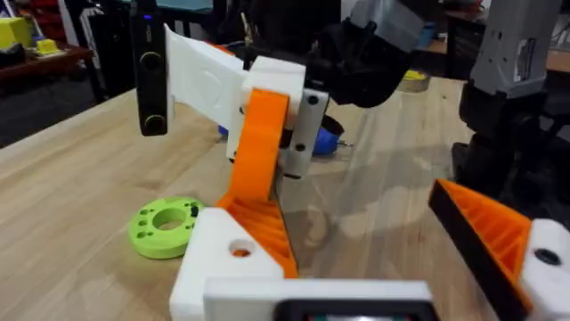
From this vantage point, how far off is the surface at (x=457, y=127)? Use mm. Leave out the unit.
629
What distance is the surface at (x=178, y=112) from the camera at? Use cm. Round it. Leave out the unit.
66
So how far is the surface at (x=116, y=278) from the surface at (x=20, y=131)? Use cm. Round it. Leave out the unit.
256
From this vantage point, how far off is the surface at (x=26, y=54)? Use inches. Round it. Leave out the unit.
51
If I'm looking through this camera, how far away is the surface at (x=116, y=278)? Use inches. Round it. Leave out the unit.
13
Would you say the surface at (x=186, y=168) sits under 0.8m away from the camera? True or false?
true
